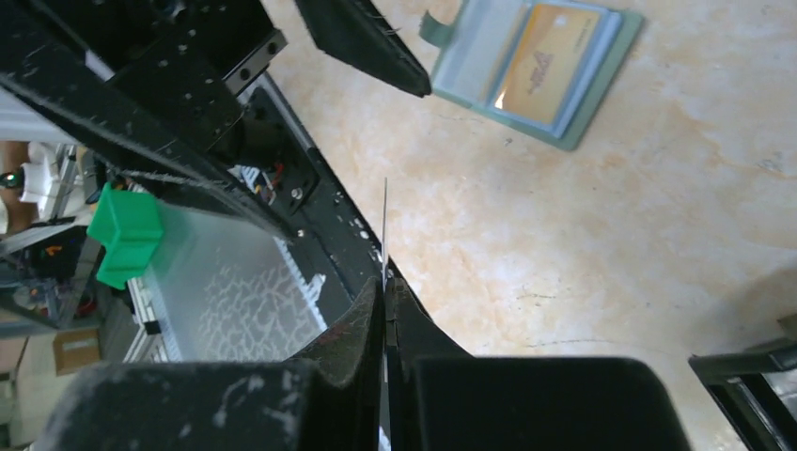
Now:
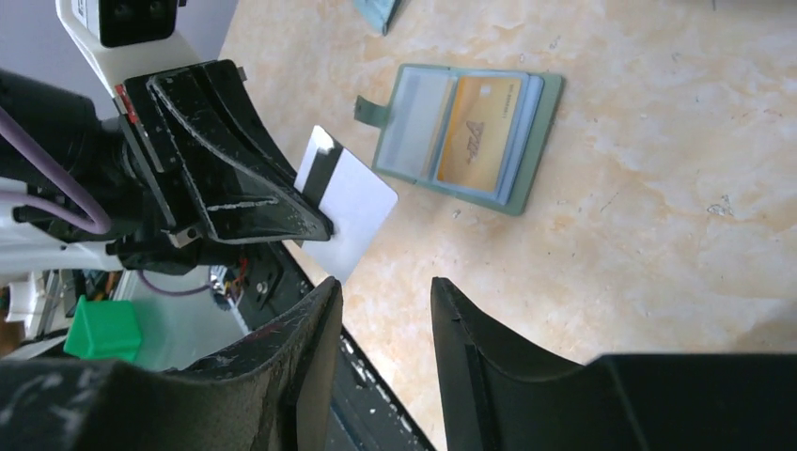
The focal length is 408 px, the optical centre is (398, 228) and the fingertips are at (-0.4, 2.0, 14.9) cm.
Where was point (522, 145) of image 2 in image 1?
[588, 81]
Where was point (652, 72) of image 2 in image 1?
[737, 23]
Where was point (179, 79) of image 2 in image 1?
out of view
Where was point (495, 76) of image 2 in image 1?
[574, 7]
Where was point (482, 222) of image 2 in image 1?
[532, 153]
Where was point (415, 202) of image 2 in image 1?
[466, 126]
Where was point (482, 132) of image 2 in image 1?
[550, 63]
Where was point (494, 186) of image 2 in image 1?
[553, 118]
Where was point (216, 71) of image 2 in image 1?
out of view
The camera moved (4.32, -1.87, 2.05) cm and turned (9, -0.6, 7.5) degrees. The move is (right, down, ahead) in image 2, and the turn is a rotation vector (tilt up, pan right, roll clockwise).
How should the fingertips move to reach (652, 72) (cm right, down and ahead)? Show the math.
Same point in image 1: (737, 23)
Lens distortion: small
Corrected for the turn = (737, 23) rotated by (-9, 0.6, -7.5) degrees = (696, 58)
Shift in x = 696 − 652 = 44 px
Pixels from centre = 696 − 398 = 298 px
Depth = (focal length × move right − pixels from centre × move ahead) ÷ shift = (408 × 4.32 − 298 × 2.05) ÷ 44 = (1762.56 − 610.9) ÷ 44 = 1151.66 ÷ 44 = 26.2 cm
Right of the camera ≈ 16.6 cm
Down from the camera ≈ -10.1 cm
From the fingertips = (right, down, depth) − fingertips = (16.6, -10.1, 26.2) − (-0.4, 2.0, 14.9) = (17.0, -12.1, 11.3) cm
Would closing now pinch that exact spot? no
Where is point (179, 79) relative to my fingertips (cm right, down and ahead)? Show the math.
Same point in image 1: out of view, so can't triangulate
Depth ≈ 21.4 cm
Right of the camera = (x − centre x) × depth ÷ focal length = (179 − 398) × 21.4 ÷ 408 = -11.5 cm
Down from the camera = (y − centre y) × depth ÷ focal length = (79 − 228) × 21.4 ÷ 408 = -7.8 cm
From the fingertips = (right, down, depth) − fingertips = (-11.5, -7.8, 21.4) − (-0.4, 2.0, 14.9) = (-11.1, -9.8, 6.5) cm
Would closing now pinch that exact spot? no
